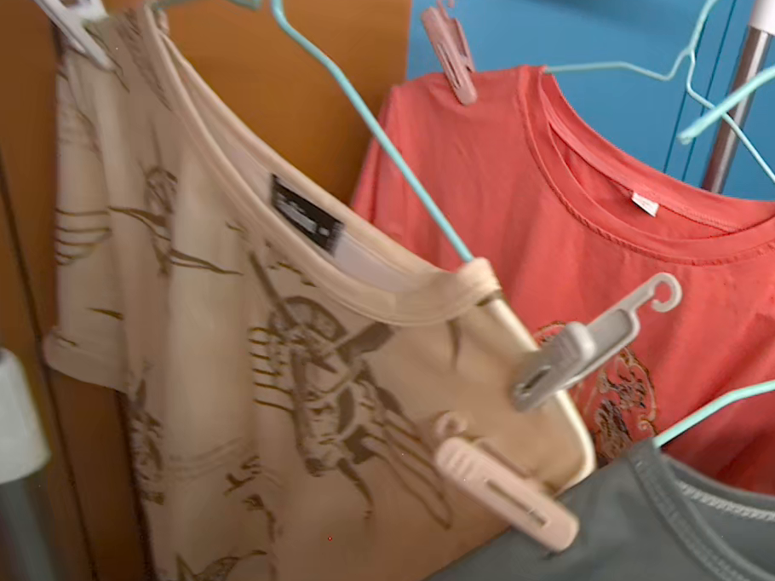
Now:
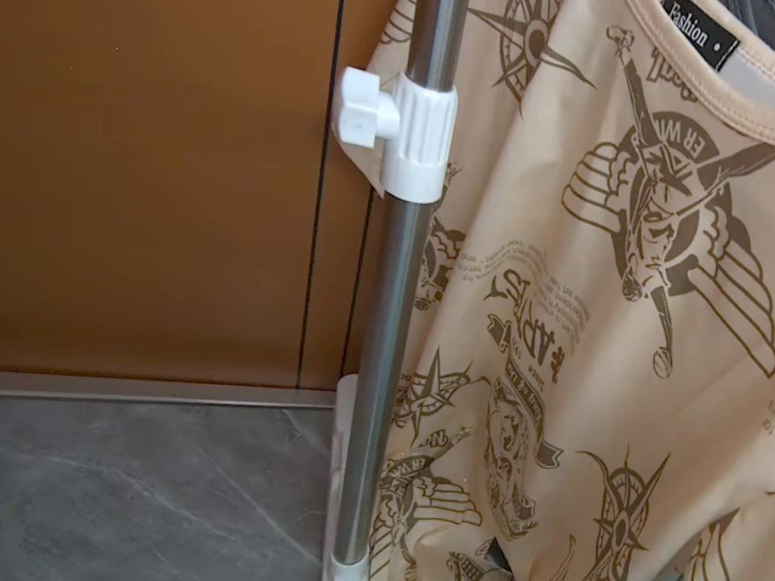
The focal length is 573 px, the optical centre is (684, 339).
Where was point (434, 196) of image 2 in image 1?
[32, 465]
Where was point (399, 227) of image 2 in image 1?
out of view
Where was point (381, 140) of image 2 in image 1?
out of view
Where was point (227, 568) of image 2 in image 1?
out of view
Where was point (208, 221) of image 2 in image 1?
out of view
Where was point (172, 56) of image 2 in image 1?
out of view
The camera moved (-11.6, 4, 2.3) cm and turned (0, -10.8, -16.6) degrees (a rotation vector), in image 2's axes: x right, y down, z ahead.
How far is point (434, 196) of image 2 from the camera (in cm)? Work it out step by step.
Match in image 1: (32, 465)
Lens distortion: small, but non-square pixels can throw off triangulation
Estimated depth ≈ 27.9 cm
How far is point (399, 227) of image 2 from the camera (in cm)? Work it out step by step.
Match in image 1: out of view, so can't triangulate
Estimated depth ≈ 28.3 cm
